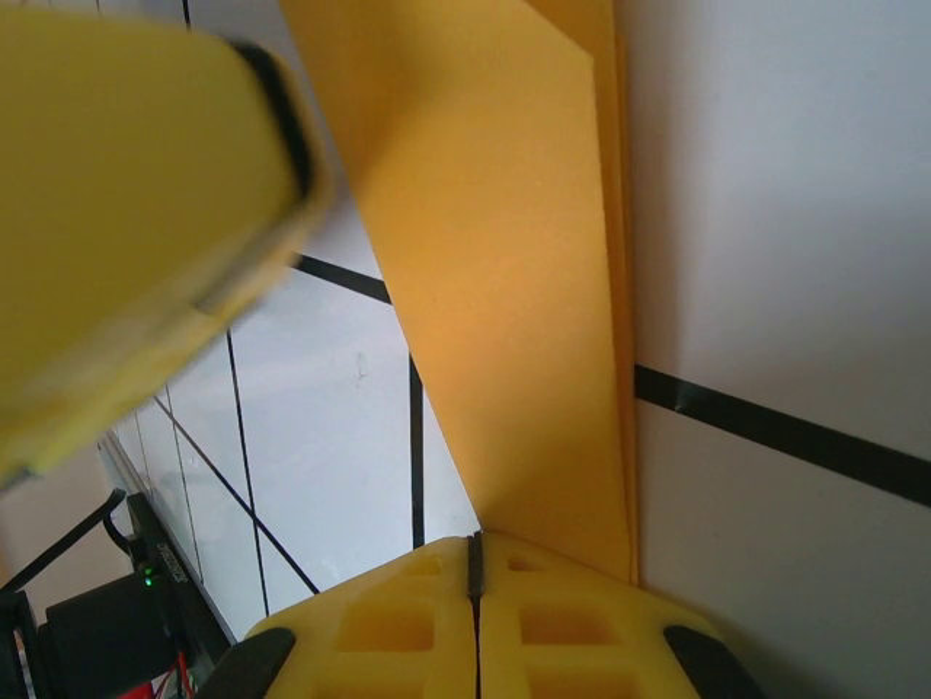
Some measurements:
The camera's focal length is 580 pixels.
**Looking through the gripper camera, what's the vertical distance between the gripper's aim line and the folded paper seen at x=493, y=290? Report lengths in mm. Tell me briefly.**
48 millimetres up in the wrist view.

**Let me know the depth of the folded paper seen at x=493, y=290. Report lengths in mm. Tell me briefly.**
Its depth is about 70 millimetres.

